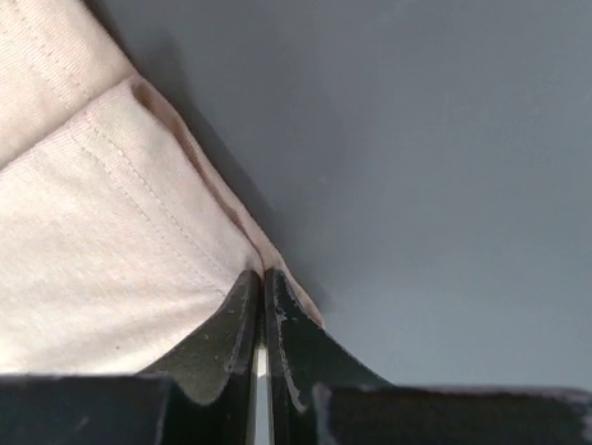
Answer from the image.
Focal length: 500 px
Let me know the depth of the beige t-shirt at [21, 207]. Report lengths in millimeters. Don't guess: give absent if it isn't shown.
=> 142 mm
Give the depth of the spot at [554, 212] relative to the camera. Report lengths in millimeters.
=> 138 mm
